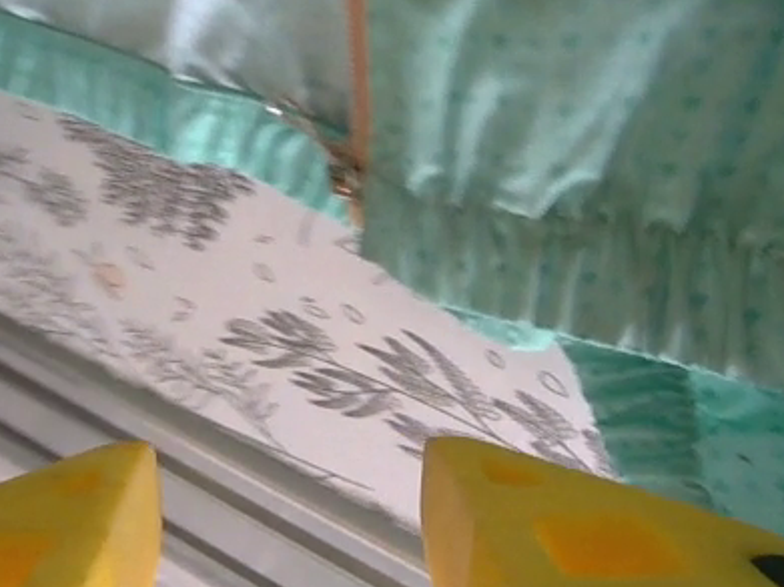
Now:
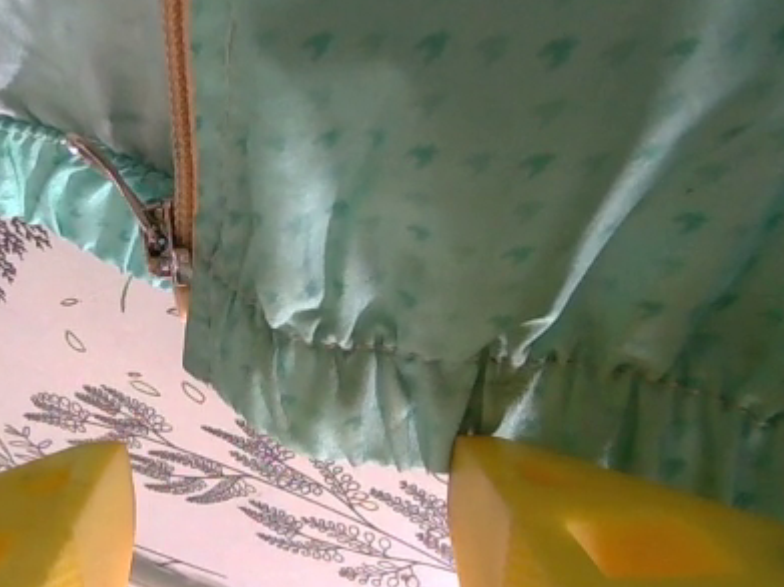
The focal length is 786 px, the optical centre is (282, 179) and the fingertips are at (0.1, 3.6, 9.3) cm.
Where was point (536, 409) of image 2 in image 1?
[593, 262]
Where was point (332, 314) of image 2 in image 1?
[451, 180]
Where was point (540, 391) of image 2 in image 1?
[595, 246]
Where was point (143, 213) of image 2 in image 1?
[328, 147]
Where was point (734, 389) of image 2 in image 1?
[737, 233]
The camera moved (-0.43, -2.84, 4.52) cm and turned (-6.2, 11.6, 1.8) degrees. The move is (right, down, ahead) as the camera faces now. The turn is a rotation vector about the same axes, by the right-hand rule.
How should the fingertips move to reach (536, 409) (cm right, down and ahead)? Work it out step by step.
Match in image 1: (593, 262)
Lens distortion: small
With the camera's turn undone = (593, 262) rotated by (6.2, -11.6, -1.8) degrees = (420, 167)
Disparity in y = 167 − 409 = -242 px
Pixels from centre = 167 − 179 = -12 px
Depth = (focal length × move down − pixels from centre × move ahead) / disparity = (786 × (-2.84) − (-12) × 4.52) / (-242) = (-2232.24 − (-54.24)) / (-242) = -2178 / (-242) = 9.0 cm
Right of the camera = (x − centre x) × depth / focal length = (536 − 282) × 9.0 / 786 = 2.9 cm
Down from the camera = (y − centre y) × depth / focal length = (409 − 179) × 9.0 / 786 = 2.6 cm
Offset = (right, down, depth) − fingertips = (2.9, 2.6, 9.0) − (0.1, 3.6, 9.3) = (2.8, -1.0, -0.3) cm
Between the fingers? maybe
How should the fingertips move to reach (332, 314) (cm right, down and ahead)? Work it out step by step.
Match in image 1: (451, 180)
Lens distortion: small
With the camera's turn undone = (451, 180) rotated by (6.2, -11.6, -1.8) degrees = (288, 93)
Disparity in y = 93 − 314 = -221 px
Pixels from centre = 93 − 179 = -86 px
Depth = (focal length × move down − pixels from centre × move ahead) / disparity = (786 × (-2.84) − (-86) × 4.52) / (-221) = (-2232.24 − (-388.72)) / (-221) = -1843.52 / (-221) = 8.3 cm
Right of the camera = (x − centre x) × depth / focal length = (332 − 282) × 8.3 / 786 = 0.5 cm
Down from the camera = (y − centre y) × depth / focal length = (314 − 179) × 8.3 / 786 = 1.4 cm
Offset = (right, down, depth) − fingertips = (0.5, 1.4, 8.3) − (0.1, 3.6, 9.3) = (0.4, -2.2, -1.0) cm
Between the fingers? no
